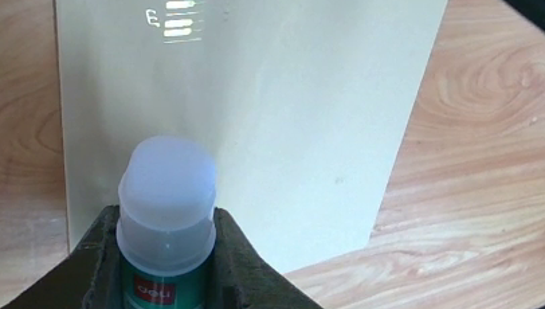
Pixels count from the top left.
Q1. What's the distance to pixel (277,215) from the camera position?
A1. 0.185 m

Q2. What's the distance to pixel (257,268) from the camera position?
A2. 0.104 m

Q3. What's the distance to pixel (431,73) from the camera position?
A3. 0.188 m

